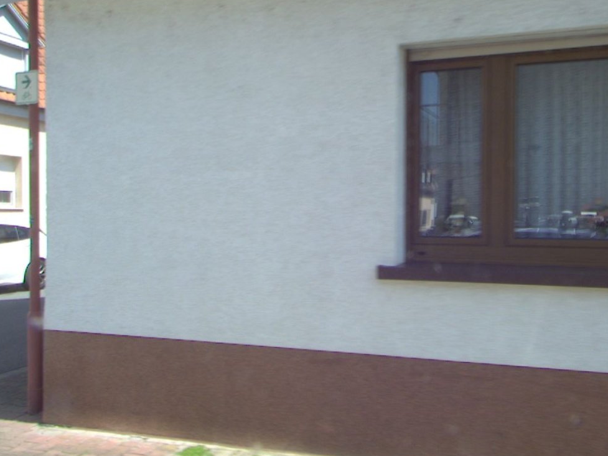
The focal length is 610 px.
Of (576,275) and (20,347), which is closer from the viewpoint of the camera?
(576,275)

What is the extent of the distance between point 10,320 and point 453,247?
7709 mm

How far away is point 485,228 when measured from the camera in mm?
3660

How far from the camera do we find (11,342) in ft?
25.4

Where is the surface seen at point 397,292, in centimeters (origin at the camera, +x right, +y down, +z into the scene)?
(58, 38, 367)

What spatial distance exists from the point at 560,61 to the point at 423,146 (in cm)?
94

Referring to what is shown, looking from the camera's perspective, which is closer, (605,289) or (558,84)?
(605,289)

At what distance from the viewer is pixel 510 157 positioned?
3.63 m

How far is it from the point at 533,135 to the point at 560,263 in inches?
33.0

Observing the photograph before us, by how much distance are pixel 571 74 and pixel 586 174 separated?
0.61 metres

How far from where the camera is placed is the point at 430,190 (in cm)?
413

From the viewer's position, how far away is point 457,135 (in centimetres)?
406

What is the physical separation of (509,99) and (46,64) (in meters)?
3.32

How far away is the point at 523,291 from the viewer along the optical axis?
338 centimetres

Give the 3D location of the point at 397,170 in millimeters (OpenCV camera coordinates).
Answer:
(584, -339, 3679)

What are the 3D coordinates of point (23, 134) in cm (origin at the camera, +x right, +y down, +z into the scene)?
(-710, -230, 1626)

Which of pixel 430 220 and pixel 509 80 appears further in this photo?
pixel 430 220

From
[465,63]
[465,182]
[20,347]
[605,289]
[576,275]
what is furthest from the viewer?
[20,347]

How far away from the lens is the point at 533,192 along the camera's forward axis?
3.82 metres

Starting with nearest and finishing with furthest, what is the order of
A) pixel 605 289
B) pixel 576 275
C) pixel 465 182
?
pixel 605 289 → pixel 576 275 → pixel 465 182

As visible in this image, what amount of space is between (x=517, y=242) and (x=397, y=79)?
3.90 ft

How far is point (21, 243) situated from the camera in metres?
13.1

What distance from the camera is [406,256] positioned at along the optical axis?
380 cm
